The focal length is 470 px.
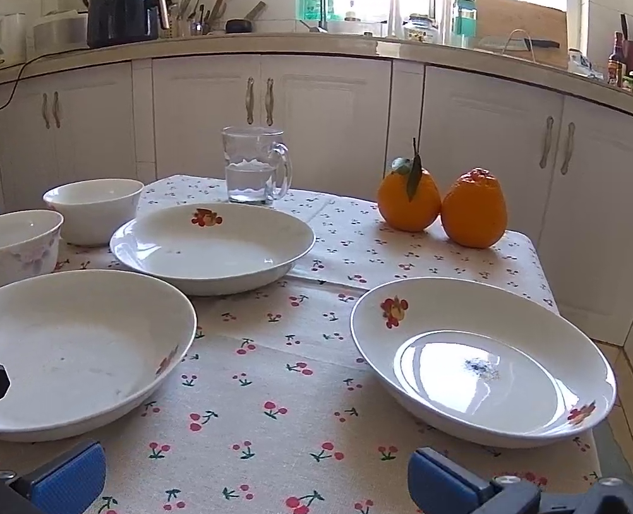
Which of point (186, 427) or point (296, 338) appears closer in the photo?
point (186, 427)

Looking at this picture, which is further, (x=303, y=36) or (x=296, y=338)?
(x=303, y=36)

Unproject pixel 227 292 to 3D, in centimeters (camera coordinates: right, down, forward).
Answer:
(-6.9, 2.6, 35.7)

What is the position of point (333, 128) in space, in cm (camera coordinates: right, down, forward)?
(5.3, -36.8, 131.3)

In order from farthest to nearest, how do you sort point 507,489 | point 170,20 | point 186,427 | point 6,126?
point 6,126
point 170,20
point 186,427
point 507,489

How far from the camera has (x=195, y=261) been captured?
43.1 cm

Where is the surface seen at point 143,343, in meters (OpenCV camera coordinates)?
(-0.113, 0.055, 0.289)

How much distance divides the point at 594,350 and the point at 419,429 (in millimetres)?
144

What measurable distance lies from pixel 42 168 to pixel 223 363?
176.5 cm

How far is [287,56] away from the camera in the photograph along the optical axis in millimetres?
1269

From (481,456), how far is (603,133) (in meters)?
1.187

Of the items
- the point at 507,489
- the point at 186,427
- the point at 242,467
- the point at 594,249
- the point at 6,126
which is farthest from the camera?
the point at 6,126

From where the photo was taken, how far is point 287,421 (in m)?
0.245

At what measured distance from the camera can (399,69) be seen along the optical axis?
1199mm

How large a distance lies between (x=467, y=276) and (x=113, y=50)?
1.407 m

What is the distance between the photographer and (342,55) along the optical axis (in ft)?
4.021

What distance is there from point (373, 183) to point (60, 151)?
117.4 centimetres

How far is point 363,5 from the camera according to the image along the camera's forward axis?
165.6cm

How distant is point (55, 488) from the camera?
83 millimetres

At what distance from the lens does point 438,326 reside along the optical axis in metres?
0.345

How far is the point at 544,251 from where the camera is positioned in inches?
49.05

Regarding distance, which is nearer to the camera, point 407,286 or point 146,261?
point 407,286

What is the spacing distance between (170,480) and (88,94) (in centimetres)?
163.2
